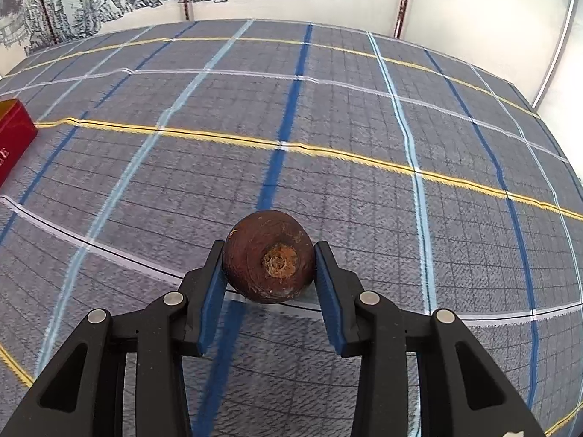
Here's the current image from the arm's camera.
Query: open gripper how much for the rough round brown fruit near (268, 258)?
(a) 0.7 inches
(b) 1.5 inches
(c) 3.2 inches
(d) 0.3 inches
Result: (b)
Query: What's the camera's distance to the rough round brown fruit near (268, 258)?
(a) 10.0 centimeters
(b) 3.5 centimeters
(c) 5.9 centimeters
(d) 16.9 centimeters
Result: (a)
